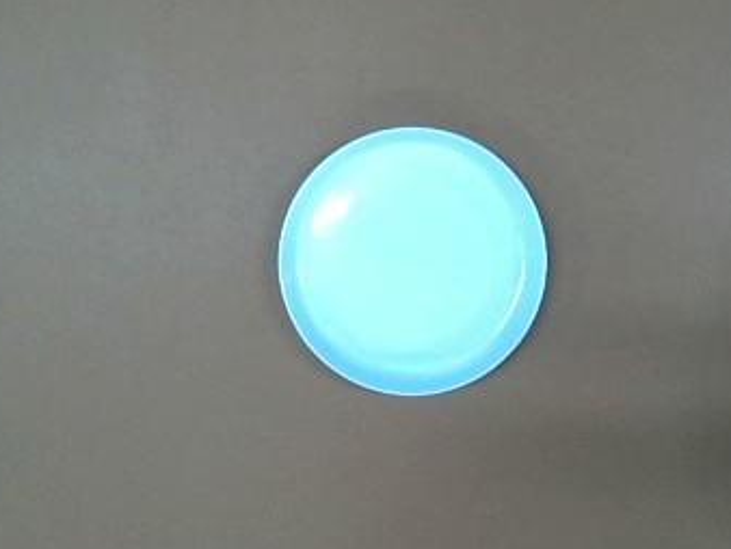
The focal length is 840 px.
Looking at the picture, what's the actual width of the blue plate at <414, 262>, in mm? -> About 189mm across.
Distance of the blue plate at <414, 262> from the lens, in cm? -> Roughly 59.5cm from the viewpoint.
